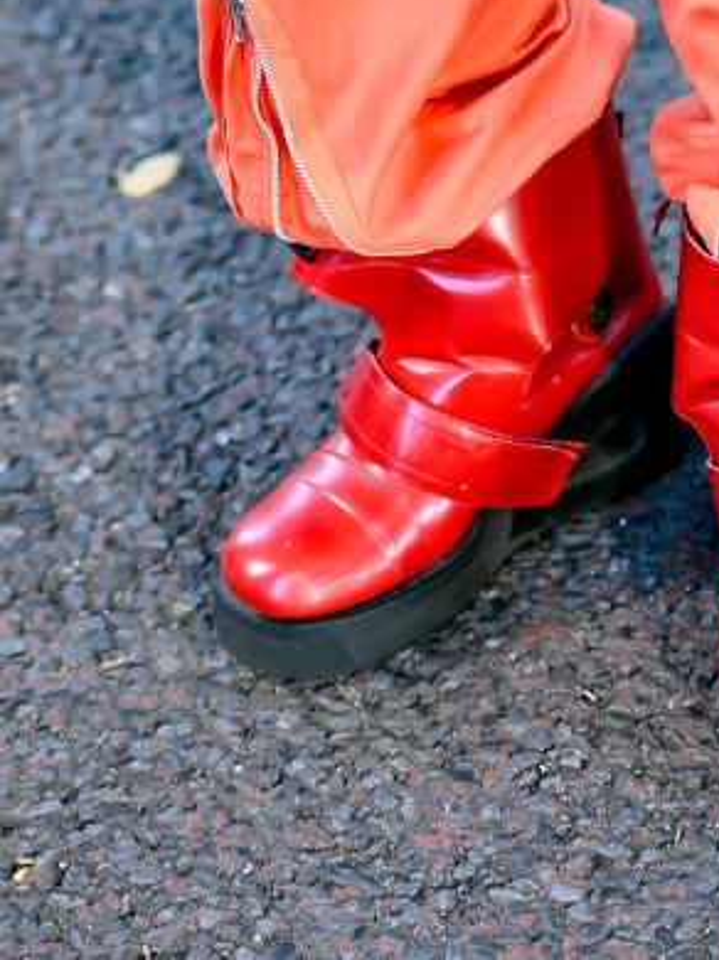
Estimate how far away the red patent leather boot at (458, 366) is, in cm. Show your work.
Opposite edges: (223, 547), (672, 348)
Real span ≈ 25.0 cm
Span in the image = sqrt((672 - 223)^2 + (547 - 348)^2) = 491 px
Focal length ≈ 5190 px
Depth = focal length * real span / span in the image = 5190 * 25.0 / 491 = 264.3 cm
